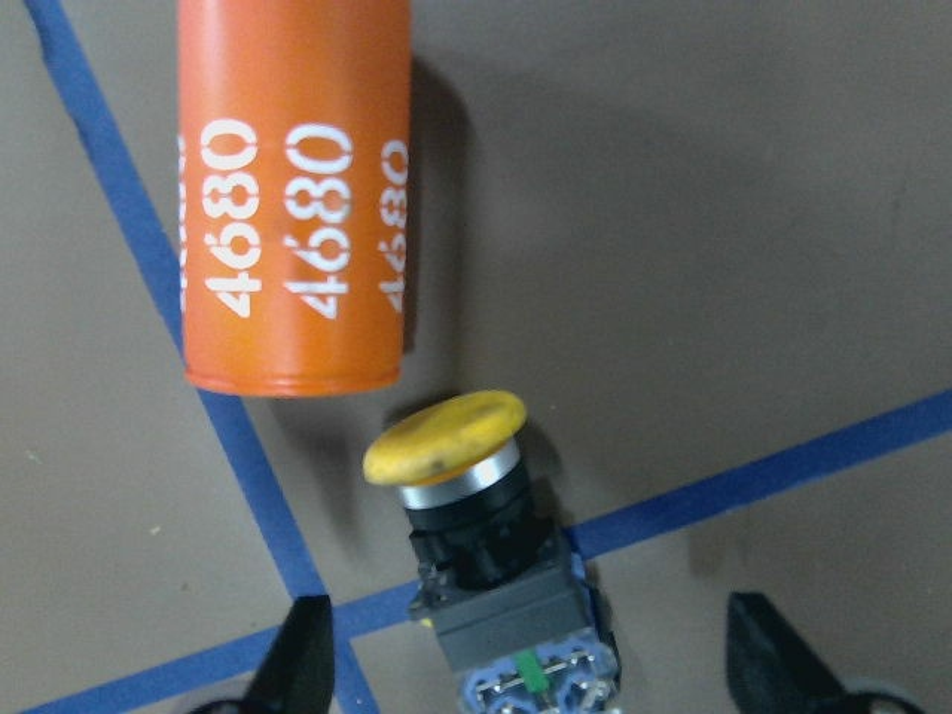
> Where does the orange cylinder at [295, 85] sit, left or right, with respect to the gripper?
Looks like left.
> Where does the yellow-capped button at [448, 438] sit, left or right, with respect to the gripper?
Looks like left.
